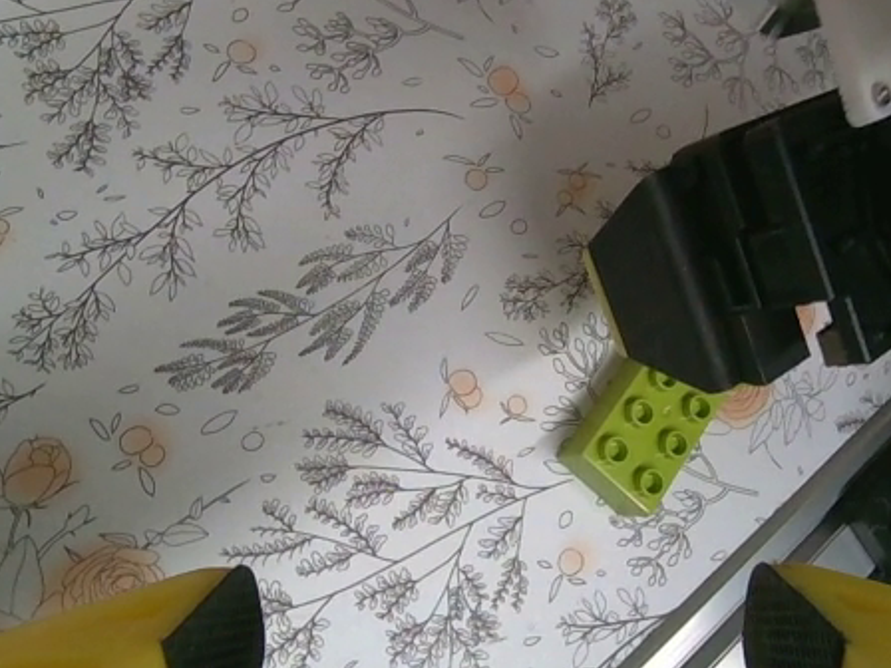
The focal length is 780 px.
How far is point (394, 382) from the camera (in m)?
0.250
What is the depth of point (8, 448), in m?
0.210
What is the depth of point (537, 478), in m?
0.260
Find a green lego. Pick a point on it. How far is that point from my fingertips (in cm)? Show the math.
Where the fingertips would meet: pixel (502, 602), depth ≈ 9.4 cm
Green lego: pixel (633, 442), depth ≈ 25.5 cm
Ahead = object depth - fingertip depth = 25.5 - 9.4 = 16.1 cm
Right of the fingertips ≈ 4.6 cm
Down from the fingertips ≈ 0.6 cm
Straight-line distance = √(ahead² + right² + down²) = √(16.1² + 4.6² + 0.6²) = 16.8 cm
